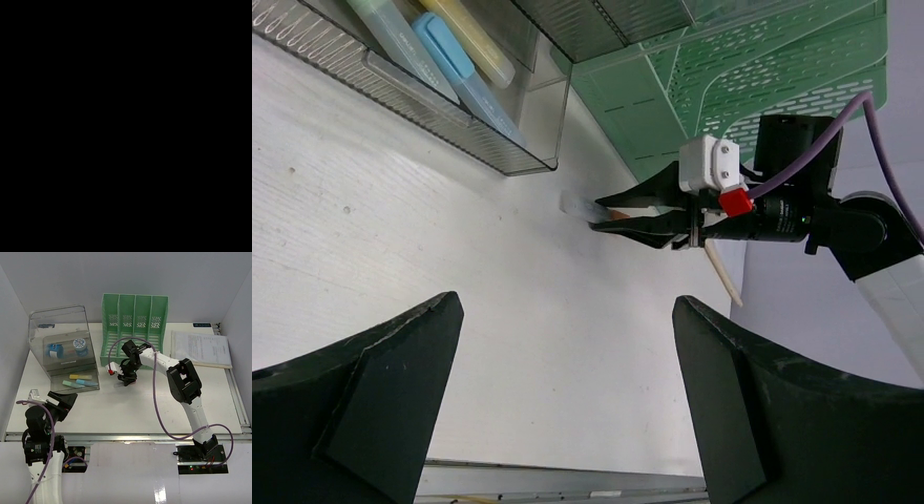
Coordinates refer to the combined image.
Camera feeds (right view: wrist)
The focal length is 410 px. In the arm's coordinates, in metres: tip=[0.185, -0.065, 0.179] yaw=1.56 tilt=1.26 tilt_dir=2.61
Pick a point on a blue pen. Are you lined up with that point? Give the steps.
Blue pen: pixel (446, 48)
Spot straight below the gripper: (338, 297)
Error right in the image ≈ 0.045 m
Error up in the image ≈ 0.167 m
Image right, in the arm's axes = (cos(yaw), sin(yaw)) = (cos(1.56), sin(1.56)) = (0.011, 1.000)
Image up, in the arm's axes = (-sin(yaw), cos(yaw)) = (-1.000, 0.011)
Move = error right · image right + error up · image up = 0.045 · (0.011, 1.000) + 0.167 · (-1.000, 0.011) = (-0.167, 0.047) m
Goal = tip + move = (0.185, -0.065) + (-0.167, 0.047) = (0.018, -0.018) m
Length of the move = √((-0.167)² + 0.047²) = 0.173 m
Lined up (within 0.02 m)? 0.173 ≥ 0.02, so no
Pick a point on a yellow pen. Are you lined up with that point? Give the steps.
Yellow pen: pixel (467, 36)
Spot straight below the gripper: (338, 297)
Error right in the image ≈ 0.064 m
Error up in the image ≈ 0.187 m
Image right, in the arm's axes = (cos(yaw), sin(yaw)) = (cos(1.56), sin(1.56)) = (0.011, 1.000)
Image up, in the arm's axes = (-sin(yaw), cos(yaw)) = (-1.000, 0.011)
Move = error right · image right + error up · image up = 0.064 · (0.011, 1.000) + 0.187 · (-1.000, 0.011) = (-0.186, 0.066) m
Goal = tip + move = (0.185, -0.065) + (-0.186, 0.066) = (-0.001, 0.001) m
Length of the move = √((-0.186)² + 0.066²) = 0.197 m
Lined up (within 0.02 m)? 0.197 ≥ 0.02, so no
